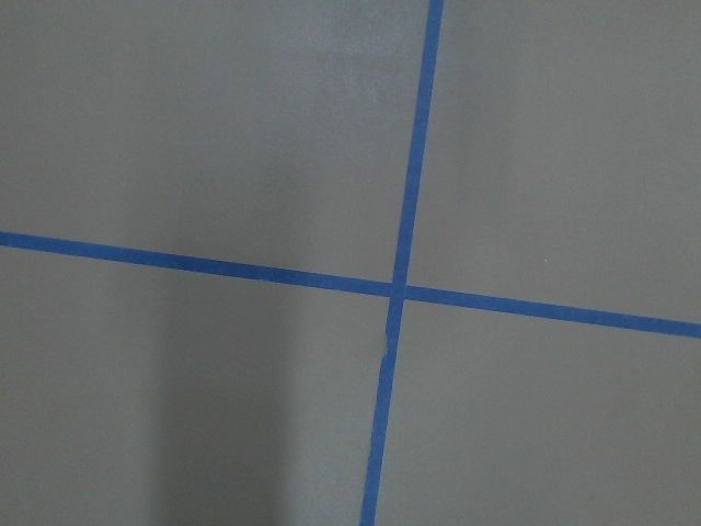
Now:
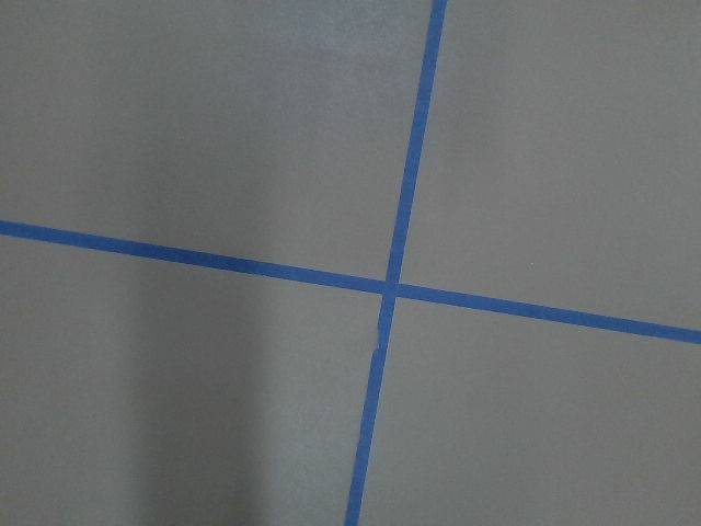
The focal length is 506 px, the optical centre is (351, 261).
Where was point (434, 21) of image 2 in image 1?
[432, 18]
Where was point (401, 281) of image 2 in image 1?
[408, 283]
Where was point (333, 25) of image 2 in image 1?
[331, 26]
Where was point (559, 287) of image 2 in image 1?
[571, 285]
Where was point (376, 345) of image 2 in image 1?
[383, 349]
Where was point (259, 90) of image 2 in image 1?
[257, 93]
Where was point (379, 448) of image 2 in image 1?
[390, 458]
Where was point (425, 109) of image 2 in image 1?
[426, 106]
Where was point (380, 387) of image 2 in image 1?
[389, 393]
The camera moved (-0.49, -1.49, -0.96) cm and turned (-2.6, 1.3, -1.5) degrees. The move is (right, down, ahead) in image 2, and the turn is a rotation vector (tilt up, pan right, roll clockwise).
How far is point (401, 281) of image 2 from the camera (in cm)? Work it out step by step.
In image 1: (408, 283)
Lens distortion: small
With the camera's turn undone = (408, 283) rotated by (2.6, -1.3, 1.5) degrees = (396, 261)
Parallax in y = 261 - 281 = -20 px
Pixels from centre = 261 - 261 = 0 px
Depth = (focal length * move down - pixels from centre * move ahead) / parallax = (506 * (-1.49) - 0 * (-0.96)) / (-20) = (-753.94 - 0) / (-20) = -753.94 / (-20) = 37.7 cm
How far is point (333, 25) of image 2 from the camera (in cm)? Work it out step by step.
In image 1: (331, 26)
Lens distortion: small
With the camera's turn undone = (331, 26) rotated by (2.6, -1.3, 1.5) degrees = (326, -3)
Parallax in y = -3 - 25 = -28 px
Pixels from centre = -3 - 261 = -264 px
Depth = (focal length * move down - pixels from centre * move ahead) / parallax = (506 * (-1.49) - (-264) * (-0.96)) / (-28) = (-753.94 - 253.44) / (-28) = -1007.38 / (-28) = 36.0 cm
